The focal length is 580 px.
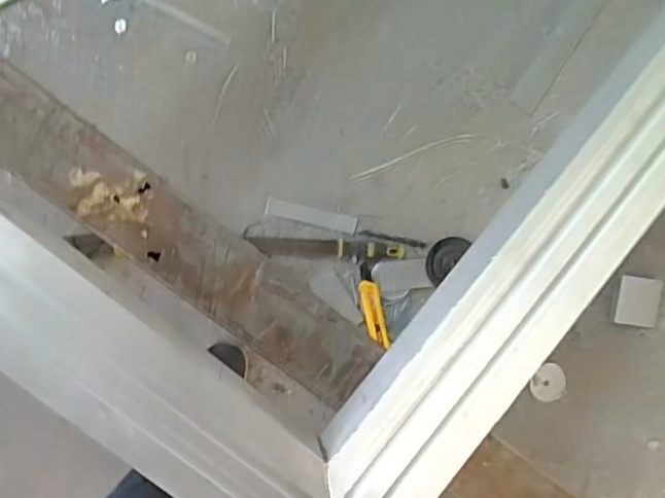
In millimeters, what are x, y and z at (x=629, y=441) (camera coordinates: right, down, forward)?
(565, 367, 1103)

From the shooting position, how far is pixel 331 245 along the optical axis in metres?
1.007

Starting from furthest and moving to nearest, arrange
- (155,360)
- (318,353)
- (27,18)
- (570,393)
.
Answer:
(570,393), (27,18), (318,353), (155,360)

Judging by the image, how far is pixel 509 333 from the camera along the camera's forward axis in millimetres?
531

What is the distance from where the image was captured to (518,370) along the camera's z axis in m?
0.535

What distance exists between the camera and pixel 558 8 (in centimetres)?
103.2

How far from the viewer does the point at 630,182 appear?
21.60 inches

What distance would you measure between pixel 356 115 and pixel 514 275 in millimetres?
567

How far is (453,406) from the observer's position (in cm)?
52.7

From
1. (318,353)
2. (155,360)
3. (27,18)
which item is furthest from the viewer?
(27,18)

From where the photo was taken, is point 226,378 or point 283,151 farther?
point 283,151

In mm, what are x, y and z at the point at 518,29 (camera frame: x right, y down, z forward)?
(332, -392, 1035)

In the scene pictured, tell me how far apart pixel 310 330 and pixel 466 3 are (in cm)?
72.1

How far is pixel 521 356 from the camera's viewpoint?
1.754ft

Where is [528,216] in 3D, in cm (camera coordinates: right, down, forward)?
(18.1, -3.0, 53.4)

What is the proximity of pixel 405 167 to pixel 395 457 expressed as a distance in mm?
610

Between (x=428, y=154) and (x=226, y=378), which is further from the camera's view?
(x=428, y=154)

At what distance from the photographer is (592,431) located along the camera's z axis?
108.9 cm

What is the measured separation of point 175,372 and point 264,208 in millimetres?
534

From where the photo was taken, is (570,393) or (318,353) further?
(570,393)

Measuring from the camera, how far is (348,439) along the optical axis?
519 millimetres

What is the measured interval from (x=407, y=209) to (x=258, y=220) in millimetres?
261

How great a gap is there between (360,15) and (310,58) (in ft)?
0.366
